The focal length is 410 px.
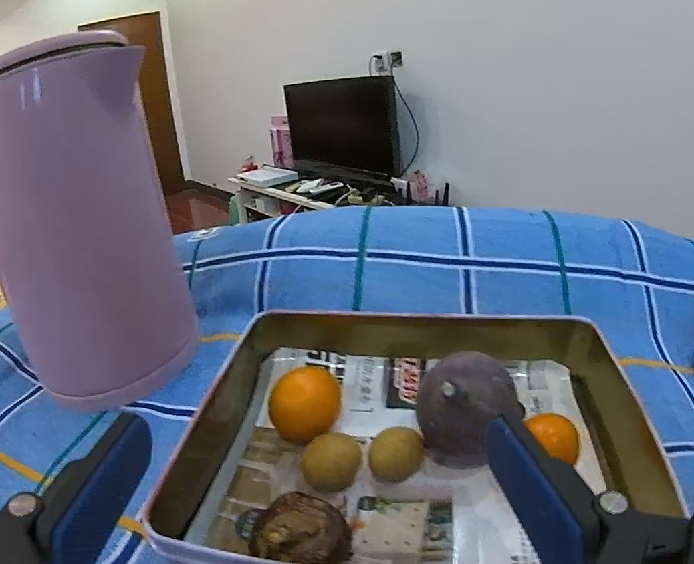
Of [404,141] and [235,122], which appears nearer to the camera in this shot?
[404,141]

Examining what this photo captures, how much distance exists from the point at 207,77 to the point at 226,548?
11.964 ft

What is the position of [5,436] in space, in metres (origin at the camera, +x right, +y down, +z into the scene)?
(-0.228, 0.102, 0.188)

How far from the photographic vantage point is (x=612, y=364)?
0.176m

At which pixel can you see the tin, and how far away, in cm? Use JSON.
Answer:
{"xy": [635, 412], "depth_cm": 14.7}

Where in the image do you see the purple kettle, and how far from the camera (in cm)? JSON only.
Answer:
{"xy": [75, 244], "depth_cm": 19.0}

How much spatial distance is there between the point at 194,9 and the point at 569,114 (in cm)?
323.8

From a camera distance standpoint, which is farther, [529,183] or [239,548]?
[529,183]

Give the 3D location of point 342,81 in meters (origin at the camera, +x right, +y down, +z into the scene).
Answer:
(-0.008, -0.910, 1.703)

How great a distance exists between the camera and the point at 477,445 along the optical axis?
163mm

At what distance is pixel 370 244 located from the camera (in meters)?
0.315

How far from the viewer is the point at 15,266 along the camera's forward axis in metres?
0.181

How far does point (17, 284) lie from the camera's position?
18.6 centimetres

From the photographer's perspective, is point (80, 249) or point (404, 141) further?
point (404, 141)

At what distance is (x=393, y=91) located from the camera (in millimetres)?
1545

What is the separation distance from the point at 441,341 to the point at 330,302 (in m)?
0.093

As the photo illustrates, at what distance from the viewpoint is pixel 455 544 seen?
142mm

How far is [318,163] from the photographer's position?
6.716 ft

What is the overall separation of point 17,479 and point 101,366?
94mm
